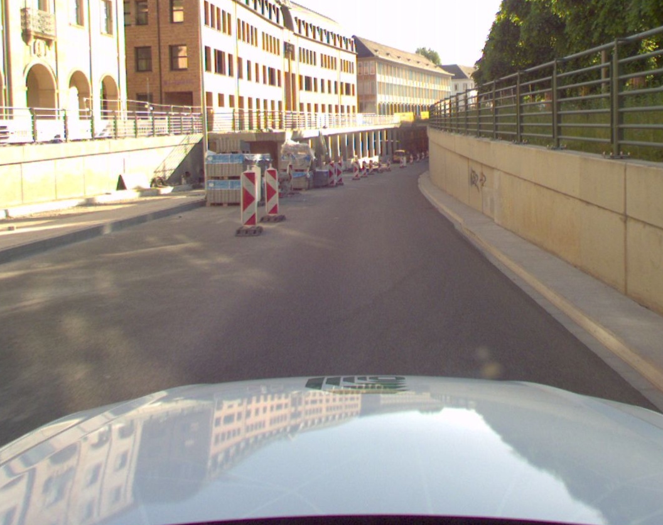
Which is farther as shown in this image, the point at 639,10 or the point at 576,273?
the point at 639,10

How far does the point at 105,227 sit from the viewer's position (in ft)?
40.6

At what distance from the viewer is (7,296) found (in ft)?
22.7

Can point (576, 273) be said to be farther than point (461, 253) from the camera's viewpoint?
No

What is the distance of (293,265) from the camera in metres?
8.40

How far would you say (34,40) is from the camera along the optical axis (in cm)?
2740

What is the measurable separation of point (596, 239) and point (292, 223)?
8285 millimetres

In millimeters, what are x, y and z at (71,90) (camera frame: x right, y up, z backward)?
(-15846, 10271, -36169)

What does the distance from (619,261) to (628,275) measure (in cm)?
20

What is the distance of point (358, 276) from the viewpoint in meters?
7.60

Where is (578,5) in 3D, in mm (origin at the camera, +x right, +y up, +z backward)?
(9376, 9512, -21517)

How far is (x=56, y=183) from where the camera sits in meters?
21.5

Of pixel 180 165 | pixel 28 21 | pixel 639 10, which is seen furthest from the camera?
pixel 180 165

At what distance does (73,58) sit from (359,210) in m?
22.6

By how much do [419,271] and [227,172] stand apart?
1217 cm

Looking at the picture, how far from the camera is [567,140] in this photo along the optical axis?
27.1ft

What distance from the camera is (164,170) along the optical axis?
102 ft

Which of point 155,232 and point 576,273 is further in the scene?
point 155,232

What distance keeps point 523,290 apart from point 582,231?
98 cm

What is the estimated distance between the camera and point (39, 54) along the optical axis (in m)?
27.8

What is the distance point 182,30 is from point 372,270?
147 feet

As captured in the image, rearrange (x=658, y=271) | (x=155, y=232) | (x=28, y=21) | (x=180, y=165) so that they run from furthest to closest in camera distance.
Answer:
(x=180, y=165)
(x=28, y=21)
(x=155, y=232)
(x=658, y=271)

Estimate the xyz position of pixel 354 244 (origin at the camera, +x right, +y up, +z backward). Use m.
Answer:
(0.37, 0.31, -10.05)
